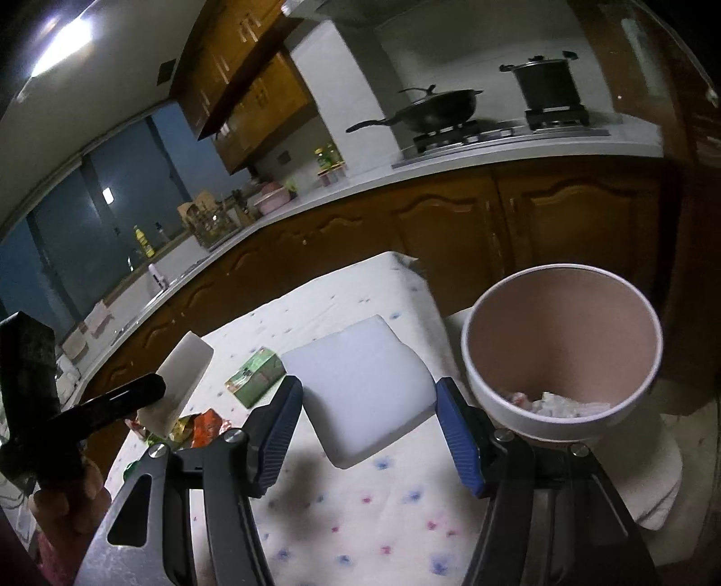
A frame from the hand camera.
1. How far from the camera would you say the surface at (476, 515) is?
That's 14.0 centimetres.
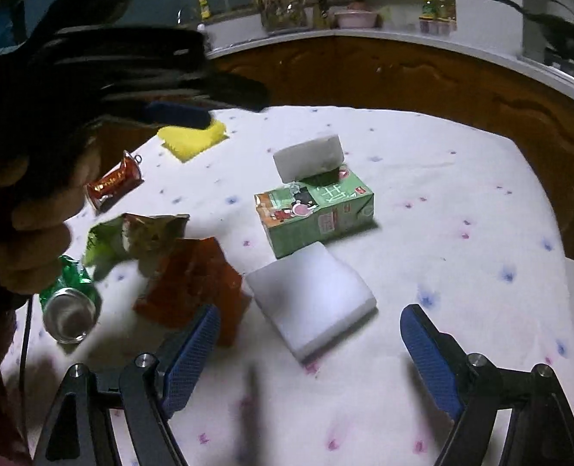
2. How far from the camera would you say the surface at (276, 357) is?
That's 14.9 centimetres.
